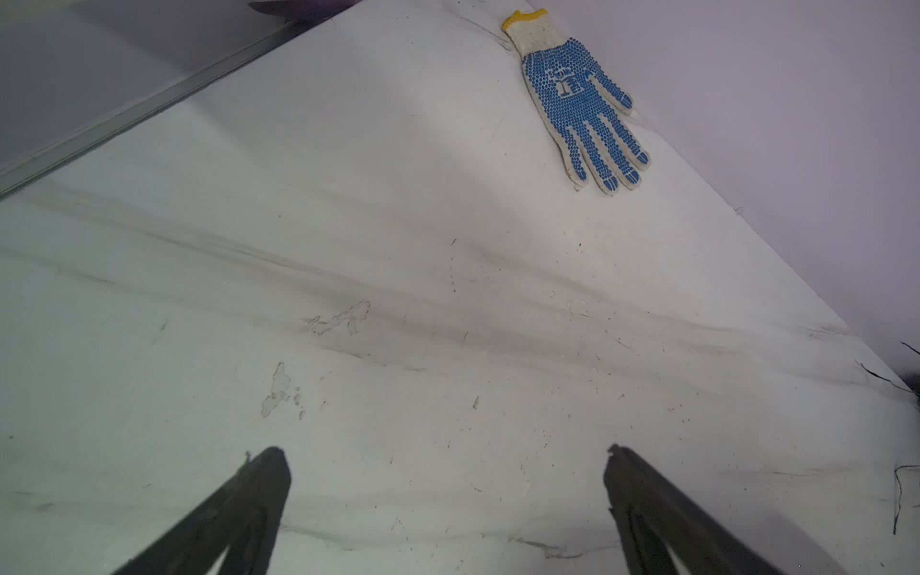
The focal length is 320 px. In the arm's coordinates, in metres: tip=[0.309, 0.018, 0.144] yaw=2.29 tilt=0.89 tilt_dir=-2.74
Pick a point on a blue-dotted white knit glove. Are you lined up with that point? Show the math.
Blue-dotted white knit glove: pixel (576, 97)
Where the gripper would land if lowered straight down: (381, 439)
Gap right in the picture ≈ 0.192 m
Gap up in the picture ≈ 0.328 m
Picture right, in the arm's axes = (cos(yaw), sin(yaw)) = (cos(2.29), sin(2.29)) = (-0.659, 0.752)
Picture up, in the arm's axes = (-sin(yaw), cos(yaw)) = (-0.752, -0.659)
Move = gap right × picture right + gap up × picture up = 0.192 × (-0.659, 0.752) + 0.328 × (-0.752, -0.659) = (-0.373, -0.072) m
Target = tip + move = (0.309, 0.018) + (-0.373, -0.072) = (-0.064, -0.054) m
Distance to move = √((-0.373)² + (-0.072)²) = 0.380 m
Lined up (within 0.02 m)? 0.380 ≥ 0.02, so no
